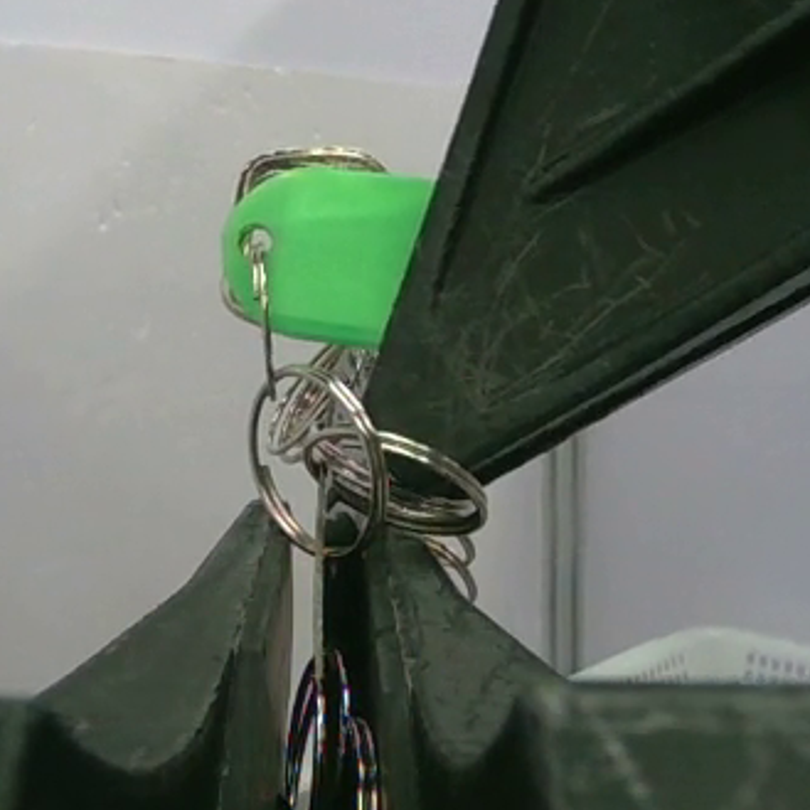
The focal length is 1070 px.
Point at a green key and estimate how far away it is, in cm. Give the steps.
Position in the image: (331, 220)
Edge pixels: (310, 341), (333, 168)
Size in pixels = √((333 − 310)² + (341 − 168)²) = 175 px
Physical size ≈ 2.1 cm
Depth = focal length × physical size ÷ size in pixels = 1070 × 2.1 ÷ 175 = 12.8 cm
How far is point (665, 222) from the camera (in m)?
0.11
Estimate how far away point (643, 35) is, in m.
0.12
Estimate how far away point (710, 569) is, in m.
0.92
